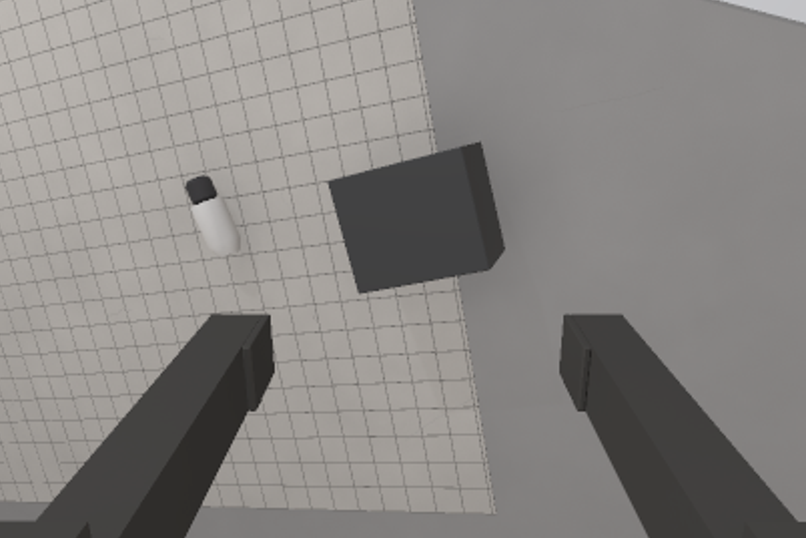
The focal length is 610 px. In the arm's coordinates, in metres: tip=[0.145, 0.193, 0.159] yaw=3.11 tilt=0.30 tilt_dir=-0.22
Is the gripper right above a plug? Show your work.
Plug: pixel (213, 217)
Going straight down, the gripper lands at: (509, 229)
Error right in the picture ≈ -0.156 m
Error up in the picture ≈ 0.001 m
Picture right, in the arm's axes = (cos(yaw), sin(yaw)) = (cos(3.11), sin(3.11)) = (-1.000, 0.032)
Picture up, in the arm's axes = (-sin(yaw), cos(yaw)) = (-0.032, -1.000)
Move = error right × picture right + error up × picture up = -0.156 × (-1.000, 0.032) + 0.001 × (-0.032, -1.000) = (0.156, -0.006) m
Goal = tip + move = (0.145, 0.193) + (0.156, -0.006) = (0.301, 0.187) m
Distance to move = √(0.156² + (-0.006)²) = 0.156 m
Lined up (within 0.02 m)? 0.156 ≥ 0.02, so no
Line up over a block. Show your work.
Block: pixel (420, 219)
Going straight down, the gripper lands at: (509, 229)
Error right in the picture ≈ -0.032 m
Error up in the picture ≈ 0.011 m
Picture right, in the arm's axes = (cos(yaw), sin(yaw)) = (cos(3.11), sin(3.11)) = (-1.000, 0.032)
Picture up, in the arm's axes = (-sin(yaw), cos(yaw)) = (-0.032, -1.000)
Move = error right × picture right + error up × picture up = -0.032 × (-1.000, 0.032) + 0.011 × (-0.032, -1.000) = (0.032, -0.012) m
Goal = tip + move = (0.145, 0.193) + (0.032, -0.012) = (0.177, 0.181) m
Distance to move = √(0.032² + (-0.012)²) = 0.034 m
Lined up already (within 0.02 m)? 0.034 ≥ 0.02, so no
